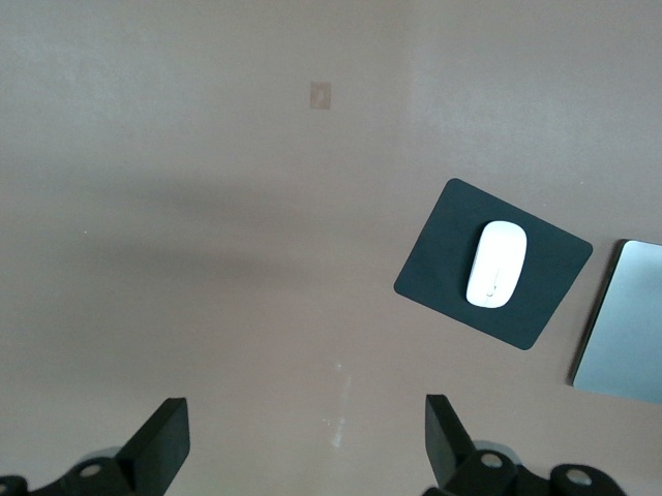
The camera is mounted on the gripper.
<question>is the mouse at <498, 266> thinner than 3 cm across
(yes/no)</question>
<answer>no</answer>
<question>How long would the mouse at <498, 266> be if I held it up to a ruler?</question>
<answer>about 10.9 cm</answer>
